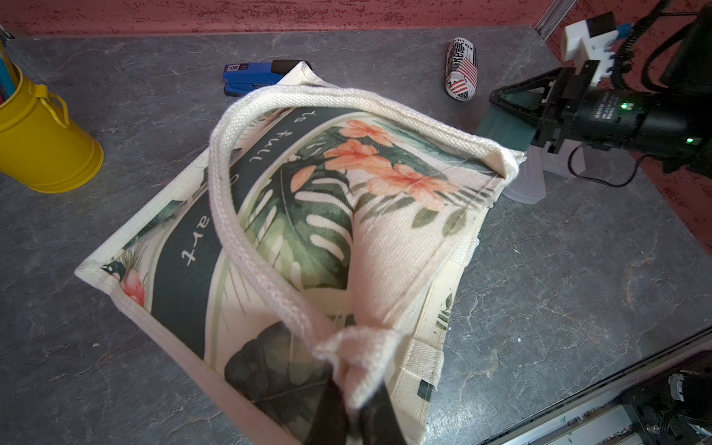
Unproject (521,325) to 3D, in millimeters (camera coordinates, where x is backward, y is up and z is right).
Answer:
(-356, -139, 241)

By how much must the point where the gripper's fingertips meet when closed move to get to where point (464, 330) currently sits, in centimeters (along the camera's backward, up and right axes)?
(-24.5, -9.0, 15.2)

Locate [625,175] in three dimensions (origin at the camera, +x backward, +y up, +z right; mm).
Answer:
(-509, 87, 558)

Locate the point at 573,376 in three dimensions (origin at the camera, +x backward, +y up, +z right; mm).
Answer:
(-339, -199, 300)

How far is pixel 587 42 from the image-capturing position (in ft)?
0.987

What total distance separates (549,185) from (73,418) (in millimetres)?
725

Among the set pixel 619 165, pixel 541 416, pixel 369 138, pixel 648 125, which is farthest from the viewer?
pixel 619 165

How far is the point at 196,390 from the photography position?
0.894 feet

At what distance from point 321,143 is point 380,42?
51.9cm

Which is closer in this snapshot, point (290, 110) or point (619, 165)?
point (290, 110)

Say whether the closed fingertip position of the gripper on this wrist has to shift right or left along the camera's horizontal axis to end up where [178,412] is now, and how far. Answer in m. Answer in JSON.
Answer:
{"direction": "left", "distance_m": 0.184}

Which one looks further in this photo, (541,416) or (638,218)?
(638,218)

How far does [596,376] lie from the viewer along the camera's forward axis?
34.4 centimetres

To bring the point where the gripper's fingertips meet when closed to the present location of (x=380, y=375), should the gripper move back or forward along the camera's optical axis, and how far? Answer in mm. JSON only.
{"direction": "back", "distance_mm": 27}

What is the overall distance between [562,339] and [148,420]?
52.2 centimetres

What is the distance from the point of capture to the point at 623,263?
0.424 meters

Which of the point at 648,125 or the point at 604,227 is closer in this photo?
the point at 648,125

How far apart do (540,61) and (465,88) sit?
0.993 feet

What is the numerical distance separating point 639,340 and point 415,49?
63.1 centimetres

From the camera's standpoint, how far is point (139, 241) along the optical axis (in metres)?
0.153

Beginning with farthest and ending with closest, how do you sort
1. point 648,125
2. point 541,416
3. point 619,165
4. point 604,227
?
1. point 619,165
2. point 604,227
3. point 541,416
4. point 648,125

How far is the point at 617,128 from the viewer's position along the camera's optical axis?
0.888ft

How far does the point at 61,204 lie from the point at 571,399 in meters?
0.708

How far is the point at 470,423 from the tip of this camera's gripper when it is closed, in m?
0.305

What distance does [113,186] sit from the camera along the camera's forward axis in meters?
0.342

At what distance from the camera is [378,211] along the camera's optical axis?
10.1 cm

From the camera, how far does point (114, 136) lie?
1.216ft
